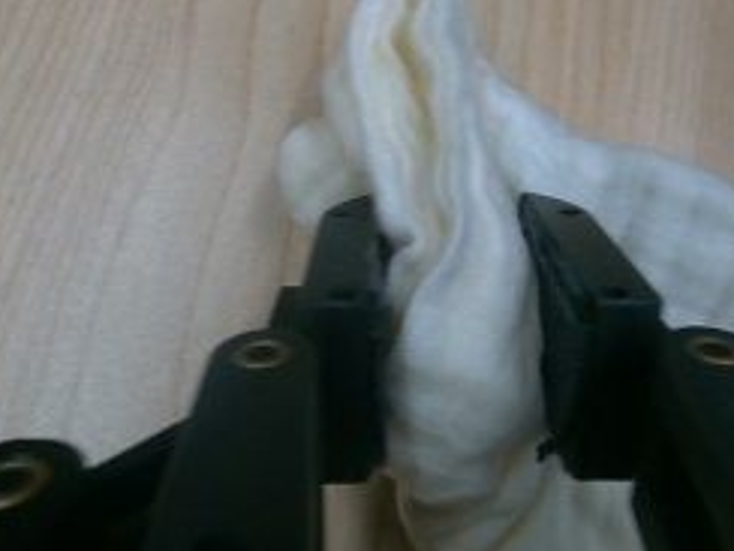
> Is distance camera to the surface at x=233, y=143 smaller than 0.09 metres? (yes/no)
no
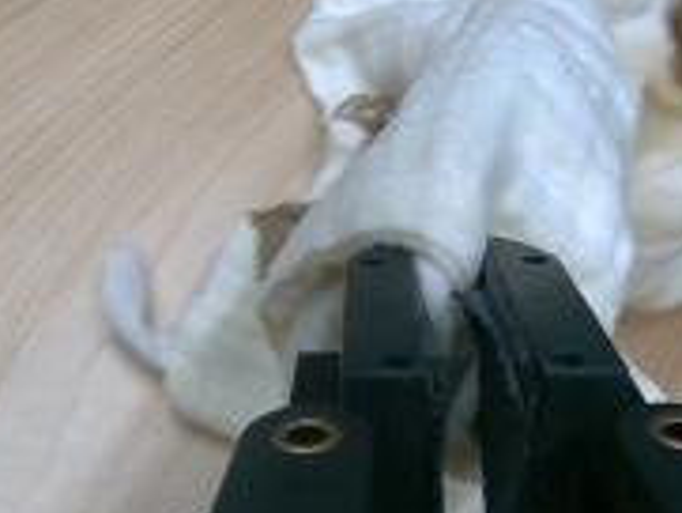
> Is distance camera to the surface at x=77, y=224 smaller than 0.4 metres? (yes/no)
yes
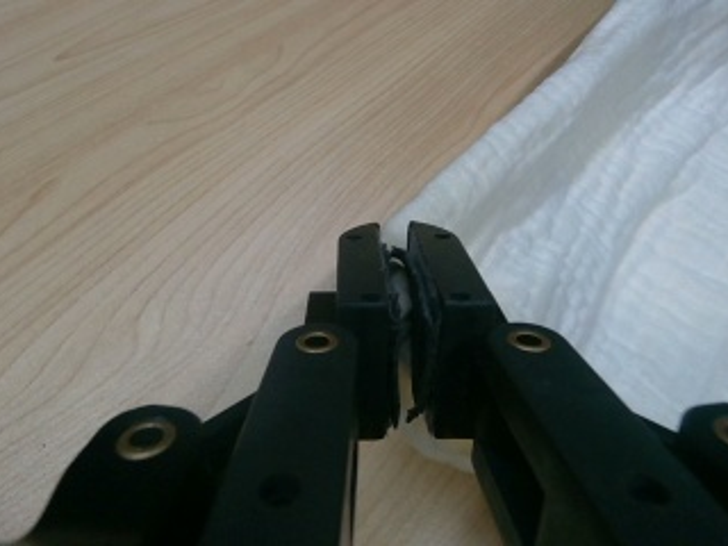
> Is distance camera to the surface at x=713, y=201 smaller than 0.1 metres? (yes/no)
no
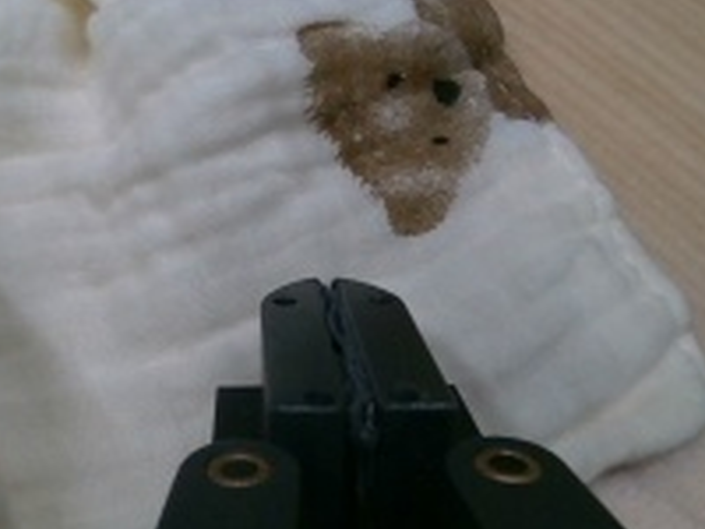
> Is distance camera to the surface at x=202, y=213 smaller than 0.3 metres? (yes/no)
yes
